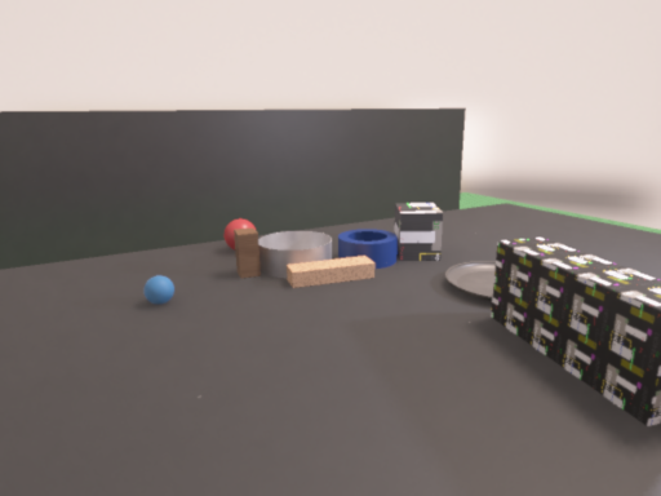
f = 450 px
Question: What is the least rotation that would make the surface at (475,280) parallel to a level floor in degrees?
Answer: 0

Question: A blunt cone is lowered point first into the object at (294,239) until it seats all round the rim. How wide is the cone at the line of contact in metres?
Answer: 0.13

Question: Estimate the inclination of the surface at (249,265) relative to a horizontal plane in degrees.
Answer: 90

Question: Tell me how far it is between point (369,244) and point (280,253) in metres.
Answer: 0.16

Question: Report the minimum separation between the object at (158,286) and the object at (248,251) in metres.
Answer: 0.12

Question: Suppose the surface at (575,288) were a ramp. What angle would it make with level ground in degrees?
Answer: 90

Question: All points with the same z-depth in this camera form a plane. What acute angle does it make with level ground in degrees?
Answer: 74

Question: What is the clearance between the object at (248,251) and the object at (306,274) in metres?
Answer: 0.05

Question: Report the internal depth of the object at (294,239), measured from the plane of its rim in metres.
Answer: 0.05

